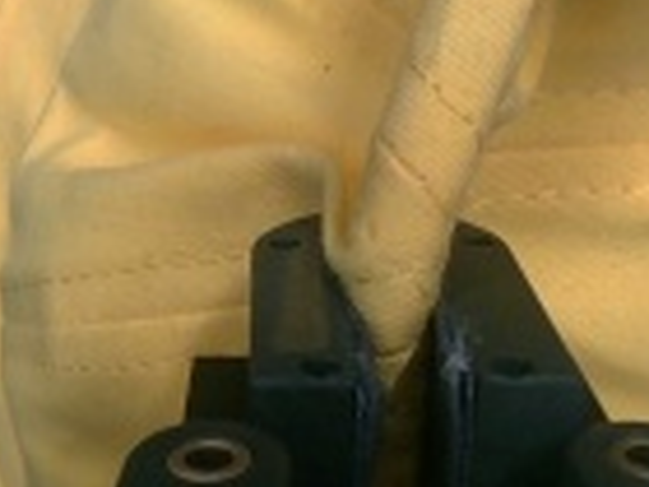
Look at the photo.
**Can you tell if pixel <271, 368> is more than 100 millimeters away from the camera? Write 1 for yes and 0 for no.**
0

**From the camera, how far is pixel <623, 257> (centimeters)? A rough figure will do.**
13 centimeters

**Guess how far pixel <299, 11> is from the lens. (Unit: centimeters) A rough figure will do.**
14 centimeters

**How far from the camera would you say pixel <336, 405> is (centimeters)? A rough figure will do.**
8 centimeters

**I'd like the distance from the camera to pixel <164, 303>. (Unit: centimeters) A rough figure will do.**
13 centimeters

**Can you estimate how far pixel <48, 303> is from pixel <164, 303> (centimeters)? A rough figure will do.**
2 centimeters

